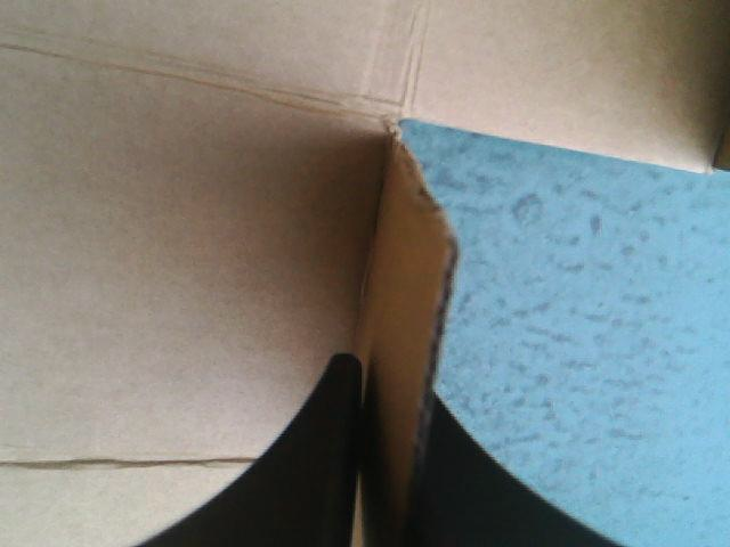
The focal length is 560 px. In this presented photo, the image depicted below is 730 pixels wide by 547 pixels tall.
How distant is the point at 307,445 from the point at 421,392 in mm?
19

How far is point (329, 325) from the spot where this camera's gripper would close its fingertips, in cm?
3.4

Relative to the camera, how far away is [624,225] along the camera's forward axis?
0.169 m

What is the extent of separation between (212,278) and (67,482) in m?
0.065

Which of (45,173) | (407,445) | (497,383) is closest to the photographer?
(407,445)

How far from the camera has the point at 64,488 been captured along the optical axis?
14.5 centimetres

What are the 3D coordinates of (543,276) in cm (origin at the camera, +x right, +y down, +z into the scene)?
(5.3, 0.9, 16.7)

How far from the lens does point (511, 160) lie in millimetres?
152

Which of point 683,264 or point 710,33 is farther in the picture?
point 683,264

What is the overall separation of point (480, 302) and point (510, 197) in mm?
31

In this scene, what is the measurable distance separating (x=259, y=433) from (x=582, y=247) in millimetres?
108

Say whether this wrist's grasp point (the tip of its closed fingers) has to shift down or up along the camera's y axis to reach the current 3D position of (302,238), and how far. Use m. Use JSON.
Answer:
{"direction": "up", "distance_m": 0.034}

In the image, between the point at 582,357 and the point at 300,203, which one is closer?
the point at 300,203

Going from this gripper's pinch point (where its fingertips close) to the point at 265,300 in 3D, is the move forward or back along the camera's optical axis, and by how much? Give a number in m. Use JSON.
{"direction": "forward", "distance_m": 0.023}

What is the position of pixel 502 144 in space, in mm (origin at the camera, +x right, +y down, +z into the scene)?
(37, -27, 150)

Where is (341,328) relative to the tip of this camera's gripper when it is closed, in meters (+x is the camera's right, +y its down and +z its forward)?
(-0.007, -0.010, 0.032)

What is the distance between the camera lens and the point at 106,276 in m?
0.133

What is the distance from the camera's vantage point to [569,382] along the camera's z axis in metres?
0.182

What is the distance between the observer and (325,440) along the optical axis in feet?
0.275

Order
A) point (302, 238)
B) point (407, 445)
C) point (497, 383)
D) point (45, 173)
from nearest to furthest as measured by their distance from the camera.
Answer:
point (407, 445)
point (45, 173)
point (302, 238)
point (497, 383)

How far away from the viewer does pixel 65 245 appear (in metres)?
0.129

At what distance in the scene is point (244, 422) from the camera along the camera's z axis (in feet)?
0.510

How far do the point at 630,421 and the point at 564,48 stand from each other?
128 millimetres

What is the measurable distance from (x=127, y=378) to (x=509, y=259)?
107 millimetres

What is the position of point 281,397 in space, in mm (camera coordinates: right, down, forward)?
(-23, 42, 157)

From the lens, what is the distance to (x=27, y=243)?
0.126m

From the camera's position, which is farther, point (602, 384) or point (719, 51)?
point (602, 384)
